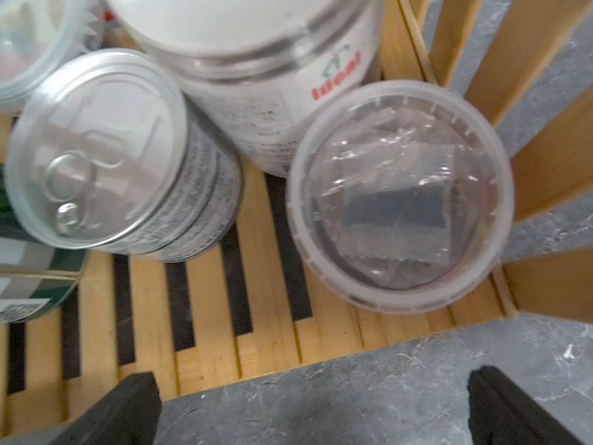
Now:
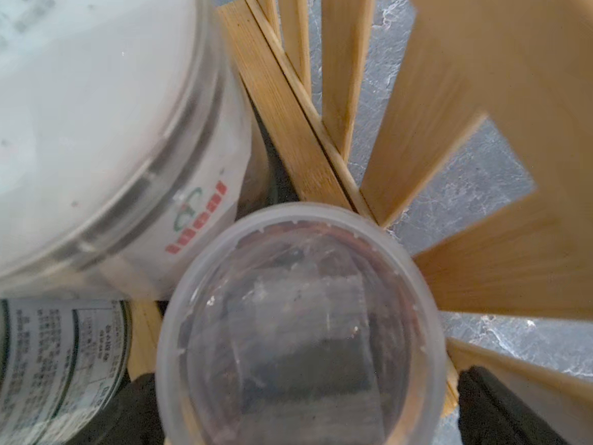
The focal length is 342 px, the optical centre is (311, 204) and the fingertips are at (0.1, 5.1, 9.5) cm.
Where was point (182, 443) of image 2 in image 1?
[298, 234]
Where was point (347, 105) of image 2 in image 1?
[461, 28]
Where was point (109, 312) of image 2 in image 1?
[233, 170]
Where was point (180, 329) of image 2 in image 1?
[305, 160]
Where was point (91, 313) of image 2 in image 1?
[225, 163]
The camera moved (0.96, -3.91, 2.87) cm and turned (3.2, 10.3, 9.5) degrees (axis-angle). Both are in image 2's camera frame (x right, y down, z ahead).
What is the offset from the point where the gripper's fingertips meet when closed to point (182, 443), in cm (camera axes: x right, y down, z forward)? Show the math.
Match in image 1: (298, 234)
Lens distortion: small
Without the rotation = (298, 234) rotated by (-3.2, -10.3, -9.5) degrees = (242, 261)
Shift in y = 261 - 443 = -182 px
Pixels from centre = 261 - 204 = 57 px
Depth = (focal length * move down - pixels from centre * move ahead) / shift = (342 * (-3.91) - 57 * 2.87) / (-182) = (-1337.22 - 163.59) / (-182) = -1500.81 / (-182) = 8.2 cm
Right of the camera ~ -3.1 cm
Down from the camera ~ 5.4 cm
Offset = (right, down, depth) - fingertips = (-3.1, 5.4, 8.2) - (0.1, 5.1, 9.5) = (-3.2, 0.3, -1.3) cm
Between the fingers? maybe
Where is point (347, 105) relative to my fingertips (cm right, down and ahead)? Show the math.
Match in image 1: (461, 28)
Lens distortion: small, but non-square pixels can throw off triangulation
Estimated depth ~ 13.6 cm
Right of the camera ~ 1.4 cm
Down from the camera ~ -3.7 cm
Offset = (right, down, depth) - fingertips = (1.4, -3.7, 13.6) - (0.1, 5.1, 9.5) = (1.3, -8.8, 4.1) cm
Between the fingers? no
